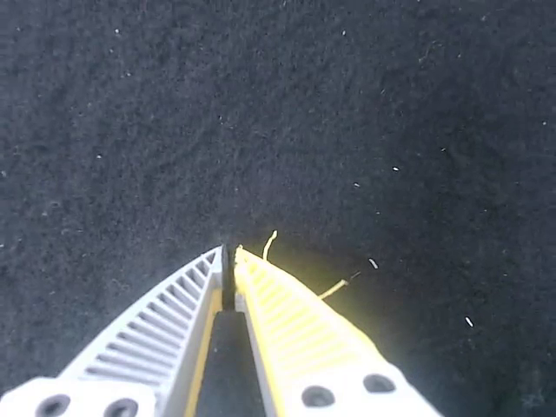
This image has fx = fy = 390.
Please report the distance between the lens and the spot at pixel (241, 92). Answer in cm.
The range from the camera to the spot at pixel (241, 92) is 14 centimetres.
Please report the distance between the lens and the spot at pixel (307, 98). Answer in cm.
The range from the camera to the spot at pixel (307, 98) is 14 centimetres.
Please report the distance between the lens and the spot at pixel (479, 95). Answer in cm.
The range from the camera to the spot at pixel (479, 95) is 15 centimetres.
